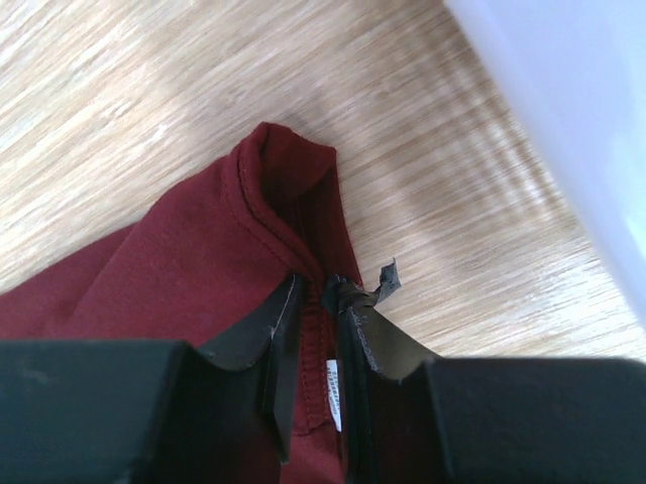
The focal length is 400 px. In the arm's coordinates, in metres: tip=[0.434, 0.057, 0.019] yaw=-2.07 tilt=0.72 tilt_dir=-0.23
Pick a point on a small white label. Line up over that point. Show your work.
Small white label: pixel (330, 385)
Spot straight below the gripper: (317, 289)
Offset right in the picture ≈ 0.006 m
Offset up in the picture ≈ -0.038 m
Picture right, in the arm's axes = (cos(yaw), sin(yaw)) = (cos(-2.07), sin(-2.07)) = (-0.479, -0.878)
Picture up, in the arm's axes = (-sin(yaw), cos(yaw)) = (0.878, -0.479)
Move = offset right × picture right + offset up × picture up = 0.006 × (-0.479, -0.878) + (-0.038) × (0.878, -0.479) = (-0.036, 0.013) m
New position = tip + move = (0.434, 0.057) + (-0.036, 0.013) = (0.398, 0.070) m
Distance to move = √((-0.036)² + 0.013²) = 0.038 m
Lined up before the move (within 0.02 m)? 0.038 ≥ 0.02, so no
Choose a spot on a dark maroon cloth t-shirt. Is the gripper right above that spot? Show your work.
Dark maroon cloth t-shirt: pixel (256, 219)
Spot straight below the gripper: (317, 289)
Offset right in the picture ≈ -0.021 m
Offset up in the picture ≈ 0.026 m
Picture right, in the arm's axes = (cos(yaw), sin(yaw)) = (cos(-2.07), sin(-2.07)) = (-0.479, -0.878)
Picture up, in the arm's axes = (-sin(yaw), cos(yaw)) = (0.878, -0.479)
Move = offset right × picture right + offset up × picture up = -0.021 × (-0.479, -0.878) + 0.026 × (0.878, -0.479) = (0.033, 0.006) m
New position = tip + move = (0.434, 0.057) + (0.033, 0.006) = (0.467, 0.063) m
Distance to move = √(0.033² + 0.006²) = 0.034 m
Lined up (within 0.02 m)? 0.034 ≥ 0.02, so no
